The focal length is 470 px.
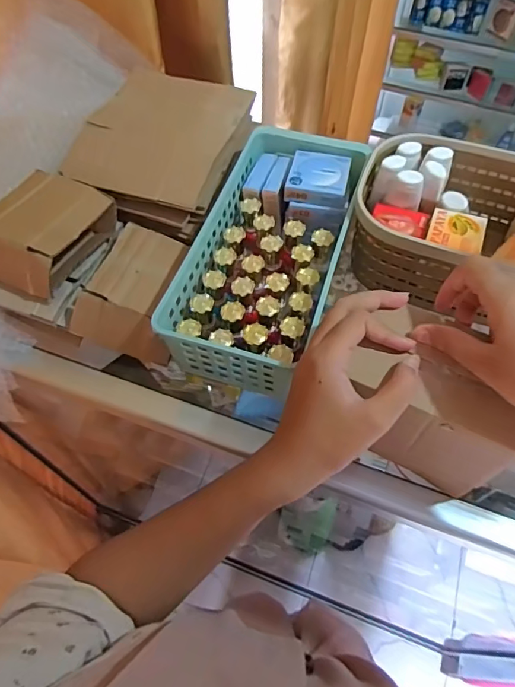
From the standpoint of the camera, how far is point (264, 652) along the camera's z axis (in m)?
0.307

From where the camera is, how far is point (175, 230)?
0.504 m

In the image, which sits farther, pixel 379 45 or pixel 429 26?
pixel 429 26

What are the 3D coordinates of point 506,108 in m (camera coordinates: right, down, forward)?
(0.849, -0.803, 1.598)

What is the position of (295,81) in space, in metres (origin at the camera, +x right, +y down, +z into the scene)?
(0.087, -0.599, 1.070)

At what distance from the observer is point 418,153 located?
0.499 metres

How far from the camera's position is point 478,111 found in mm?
1650

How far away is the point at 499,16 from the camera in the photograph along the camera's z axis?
1435 millimetres

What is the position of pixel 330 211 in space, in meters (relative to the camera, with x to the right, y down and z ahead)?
(0.079, -0.142, 0.503)

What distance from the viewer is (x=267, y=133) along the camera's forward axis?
531 millimetres

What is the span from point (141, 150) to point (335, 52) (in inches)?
32.26

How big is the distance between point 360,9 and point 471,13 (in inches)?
21.80

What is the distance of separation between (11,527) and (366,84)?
1466 millimetres

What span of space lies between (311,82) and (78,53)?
0.635 meters

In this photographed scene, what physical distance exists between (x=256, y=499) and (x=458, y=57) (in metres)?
1.753

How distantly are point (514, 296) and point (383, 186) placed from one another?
260 mm

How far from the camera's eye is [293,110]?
112.7cm

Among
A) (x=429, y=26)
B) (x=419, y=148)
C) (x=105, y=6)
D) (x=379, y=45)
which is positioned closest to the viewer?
(x=419, y=148)

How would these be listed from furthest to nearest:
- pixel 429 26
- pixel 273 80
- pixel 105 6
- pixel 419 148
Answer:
1. pixel 429 26
2. pixel 273 80
3. pixel 105 6
4. pixel 419 148

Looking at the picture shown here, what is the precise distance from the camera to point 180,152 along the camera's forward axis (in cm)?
49.9

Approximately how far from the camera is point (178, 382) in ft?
3.001

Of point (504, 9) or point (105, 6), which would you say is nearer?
point (105, 6)

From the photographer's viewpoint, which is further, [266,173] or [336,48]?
[336,48]
